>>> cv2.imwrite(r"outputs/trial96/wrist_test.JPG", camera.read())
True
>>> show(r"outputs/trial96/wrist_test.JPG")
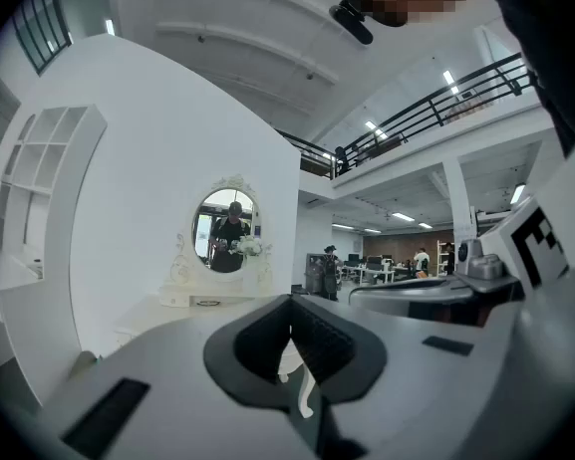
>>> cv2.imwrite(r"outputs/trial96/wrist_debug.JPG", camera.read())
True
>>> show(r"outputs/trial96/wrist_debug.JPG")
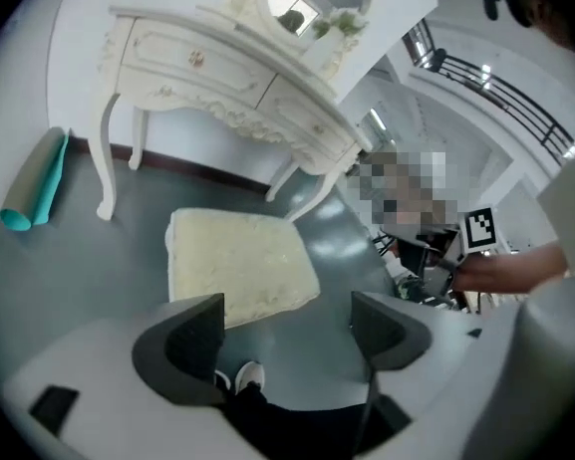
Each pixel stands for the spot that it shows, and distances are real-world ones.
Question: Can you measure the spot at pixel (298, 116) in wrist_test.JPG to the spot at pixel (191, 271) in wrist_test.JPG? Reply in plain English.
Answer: Straight-line distance, the spot at pixel (298, 116) in wrist_test.JPG to the spot at pixel (191, 271) in wrist_test.JPG: 17.3 ft.

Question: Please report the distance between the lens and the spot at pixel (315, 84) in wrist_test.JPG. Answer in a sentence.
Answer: In camera coordinates, the spot at pixel (315, 84) in wrist_test.JPG has a depth of 9.7 ft.

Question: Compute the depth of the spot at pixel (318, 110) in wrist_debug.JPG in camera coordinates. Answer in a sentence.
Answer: The photo places the spot at pixel (318, 110) in wrist_debug.JPG at a depth of 1.2 ft.

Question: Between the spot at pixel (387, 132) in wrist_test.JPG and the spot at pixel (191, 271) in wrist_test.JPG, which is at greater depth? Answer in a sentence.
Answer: Comparing the spot at pixel (191, 271) in wrist_test.JPG and the spot at pixel (387, 132) in wrist_test.JPG, the more distant object is the spot at pixel (387, 132) in wrist_test.JPG.

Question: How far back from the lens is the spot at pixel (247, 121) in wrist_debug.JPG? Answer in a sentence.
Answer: From where the picture was taken, the spot at pixel (247, 121) in wrist_debug.JPG is about 1.2 ft away.

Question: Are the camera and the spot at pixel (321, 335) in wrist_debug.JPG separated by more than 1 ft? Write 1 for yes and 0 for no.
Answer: 1

